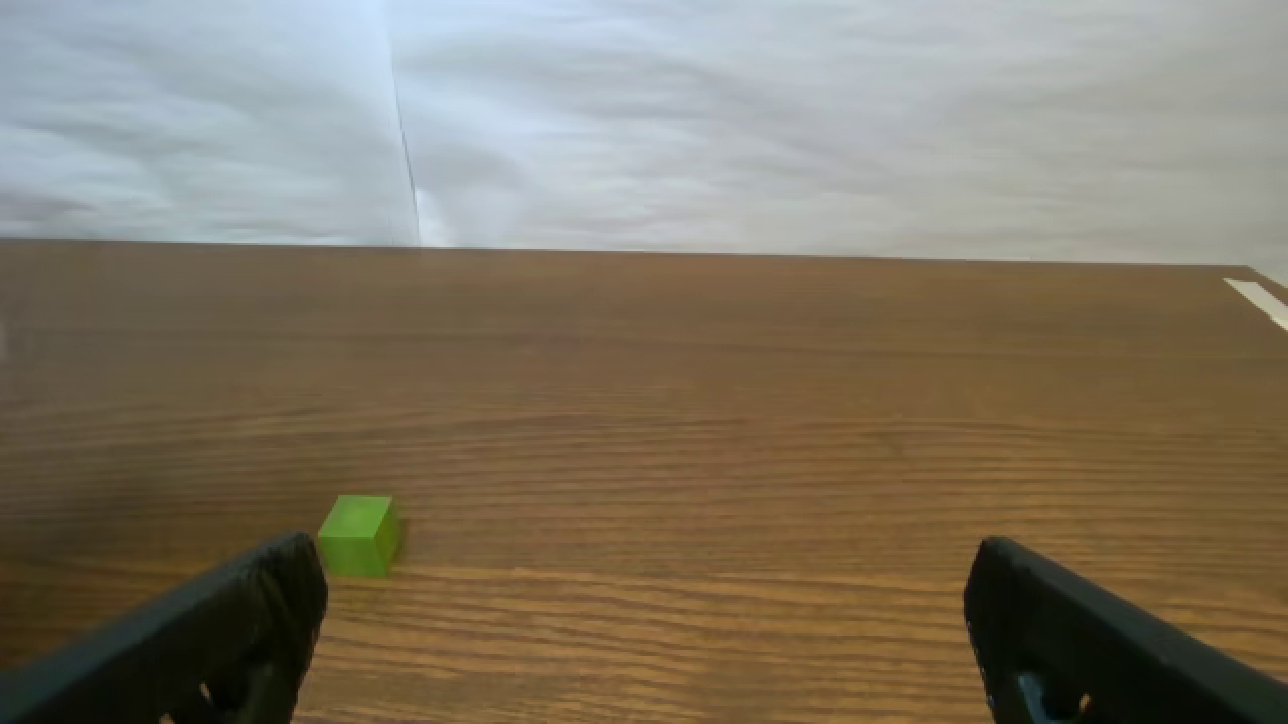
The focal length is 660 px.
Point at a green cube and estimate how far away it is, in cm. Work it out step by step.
Position in the image: (359, 537)
Opposite edges: (358, 495), (358, 576)
Size in pixels = 576 - 495 = 81 px
True size: about 3.8 cm
Distance = focal length * true size / size in pixels = 660 * 3.8 / 81 = 31.0 cm
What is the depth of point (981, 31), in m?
0.529
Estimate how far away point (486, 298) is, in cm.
55.9
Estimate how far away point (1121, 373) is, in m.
0.477
